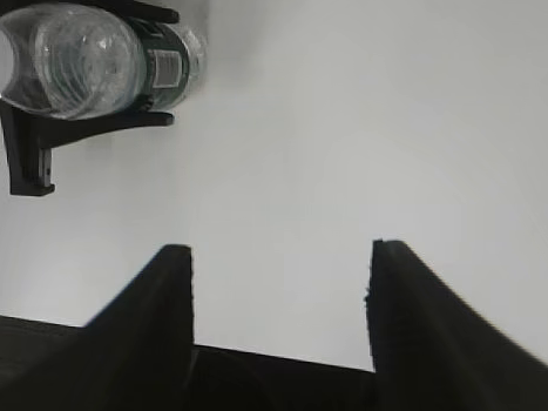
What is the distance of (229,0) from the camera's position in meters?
0.364

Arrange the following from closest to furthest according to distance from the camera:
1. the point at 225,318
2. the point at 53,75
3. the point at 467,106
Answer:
the point at 53,75 → the point at 467,106 → the point at 225,318

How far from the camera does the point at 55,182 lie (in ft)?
1.426

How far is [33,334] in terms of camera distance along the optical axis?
1.558 feet

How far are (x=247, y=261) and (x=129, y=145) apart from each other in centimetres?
11.7

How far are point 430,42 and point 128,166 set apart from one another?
222 mm

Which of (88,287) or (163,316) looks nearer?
(163,316)

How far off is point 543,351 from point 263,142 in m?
0.215

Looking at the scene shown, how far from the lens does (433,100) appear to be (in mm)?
340

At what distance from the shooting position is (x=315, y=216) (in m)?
0.379

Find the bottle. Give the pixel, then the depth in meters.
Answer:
(97, 58), 0.283 meters

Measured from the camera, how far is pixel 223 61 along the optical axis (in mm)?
374

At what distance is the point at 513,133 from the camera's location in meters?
0.330

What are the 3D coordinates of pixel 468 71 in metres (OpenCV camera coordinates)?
(0.114, -0.078, 0.330)

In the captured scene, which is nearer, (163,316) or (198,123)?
(163,316)

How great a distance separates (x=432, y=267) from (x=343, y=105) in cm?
11.6

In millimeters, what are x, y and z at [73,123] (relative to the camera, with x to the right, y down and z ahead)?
(-116, -47, 334)

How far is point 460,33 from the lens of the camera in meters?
0.327
